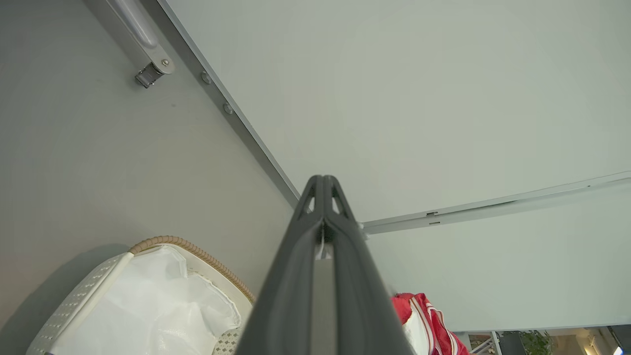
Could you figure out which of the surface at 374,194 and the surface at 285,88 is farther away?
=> the surface at 374,194
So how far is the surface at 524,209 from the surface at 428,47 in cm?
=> about 58.4 centimetres
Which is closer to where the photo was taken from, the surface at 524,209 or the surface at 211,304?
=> the surface at 211,304
